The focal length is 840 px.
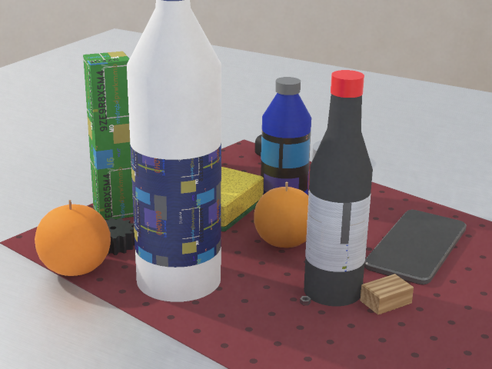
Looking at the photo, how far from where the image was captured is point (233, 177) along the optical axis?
1.03 metres

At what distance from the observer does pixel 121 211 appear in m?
1.00

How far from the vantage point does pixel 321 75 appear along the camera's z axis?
1.53 m

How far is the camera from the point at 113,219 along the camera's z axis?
952 millimetres

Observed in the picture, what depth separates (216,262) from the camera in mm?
848

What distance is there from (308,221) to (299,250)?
12.1 centimetres

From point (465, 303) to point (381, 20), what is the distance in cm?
255.6

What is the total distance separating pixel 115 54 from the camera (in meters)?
0.94

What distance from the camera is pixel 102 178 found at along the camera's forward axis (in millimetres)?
970

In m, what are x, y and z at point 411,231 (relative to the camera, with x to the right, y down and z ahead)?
(0.191, 0.054, 0.965)

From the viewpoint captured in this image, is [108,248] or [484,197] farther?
[484,197]

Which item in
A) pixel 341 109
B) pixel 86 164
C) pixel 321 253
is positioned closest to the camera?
pixel 341 109

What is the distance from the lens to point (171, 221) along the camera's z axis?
80.0cm

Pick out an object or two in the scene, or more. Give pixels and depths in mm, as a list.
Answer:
- bottle (339, 199): 785 mm

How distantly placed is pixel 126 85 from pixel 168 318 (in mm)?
277

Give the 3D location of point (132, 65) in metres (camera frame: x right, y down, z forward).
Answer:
(-0.103, -0.108, 0.759)

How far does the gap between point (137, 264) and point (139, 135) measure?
0.486ft

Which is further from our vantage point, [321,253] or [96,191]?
[96,191]
